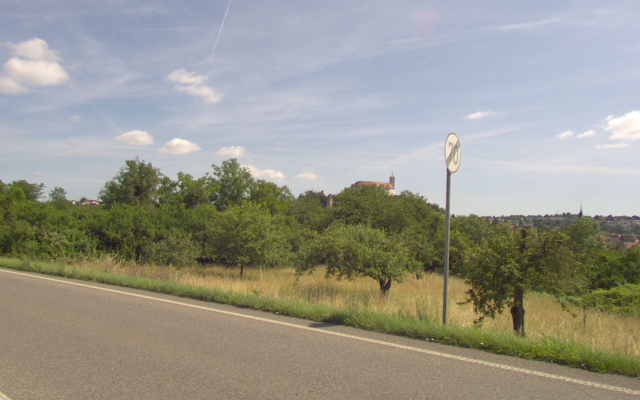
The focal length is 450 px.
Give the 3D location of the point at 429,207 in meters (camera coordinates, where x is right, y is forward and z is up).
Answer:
(16.38, 70.68, -1.16)

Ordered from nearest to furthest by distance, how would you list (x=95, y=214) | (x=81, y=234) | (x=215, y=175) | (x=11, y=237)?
1. (x=11, y=237)
2. (x=81, y=234)
3. (x=95, y=214)
4. (x=215, y=175)

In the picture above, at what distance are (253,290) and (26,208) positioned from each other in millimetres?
23462

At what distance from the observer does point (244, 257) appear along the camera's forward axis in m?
28.7

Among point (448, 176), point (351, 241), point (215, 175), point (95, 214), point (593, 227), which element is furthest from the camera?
point (593, 227)

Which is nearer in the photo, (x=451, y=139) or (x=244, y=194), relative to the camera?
(x=451, y=139)

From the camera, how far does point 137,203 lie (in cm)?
4162

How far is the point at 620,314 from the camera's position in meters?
25.6

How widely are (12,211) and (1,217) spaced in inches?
36.1

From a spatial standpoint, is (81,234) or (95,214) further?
(95,214)

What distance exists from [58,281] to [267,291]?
45.7ft

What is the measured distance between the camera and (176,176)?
4962 cm

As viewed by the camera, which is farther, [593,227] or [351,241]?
[593,227]

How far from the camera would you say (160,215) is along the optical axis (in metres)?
40.9

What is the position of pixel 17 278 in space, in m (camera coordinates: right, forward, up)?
(-8.02, 11.23, -2.03)

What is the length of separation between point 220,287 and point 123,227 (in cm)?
2004

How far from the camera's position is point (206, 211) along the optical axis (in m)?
41.8

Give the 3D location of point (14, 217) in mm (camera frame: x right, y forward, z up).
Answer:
(-26792, 37190, -1447)

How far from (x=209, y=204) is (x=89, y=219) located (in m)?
12.0

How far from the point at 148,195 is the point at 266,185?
18.1 meters

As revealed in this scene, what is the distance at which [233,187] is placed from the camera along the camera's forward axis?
179 feet

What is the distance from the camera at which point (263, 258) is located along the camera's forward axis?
29.3 meters

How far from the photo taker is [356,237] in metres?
22.2
